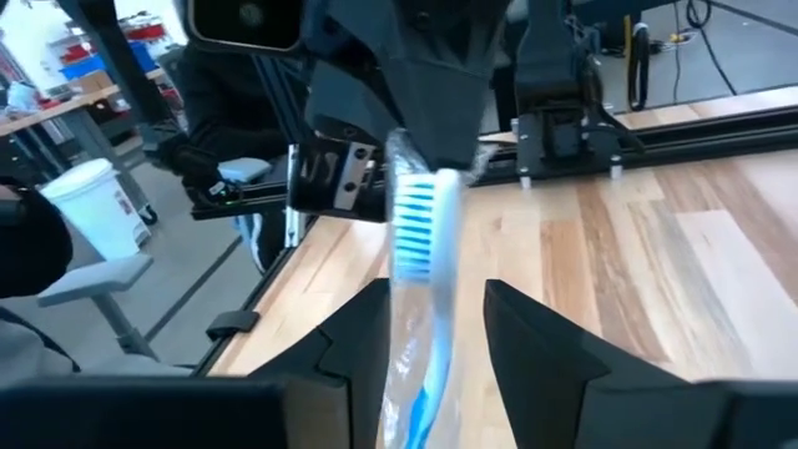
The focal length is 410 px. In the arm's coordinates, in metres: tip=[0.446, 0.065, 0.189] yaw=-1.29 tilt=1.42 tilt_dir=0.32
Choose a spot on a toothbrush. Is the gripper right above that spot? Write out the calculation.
Toothbrush: pixel (425, 220)
Where the gripper would land: (438, 294)
Error right in the image ~ 0.002 m
Error up in the image ~ -0.001 m
Image right, in the arm's axes = (cos(yaw), sin(yaw)) = (cos(-1.29), sin(-1.29)) = (0.277, -0.961)
Image up, in the arm's axes = (-sin(yaw), cos(yaw)) = (0.961, 0.277)
Move = error right * image right + error up * image up = 0.002 * (0.277, -0.961) + (-0.001) * (0.961, 0.277) = (0.000, -0.002) m
New position = tip + move = (0.446, 0.065) + (0.000, -0.002) = (0.446, 0.063) m
Length of the move = sqrt(0.000**2 + (-0.002)**2) = 0.002 m
Lined up (within 0.02 m)? 0.002 < 0.02, so yes
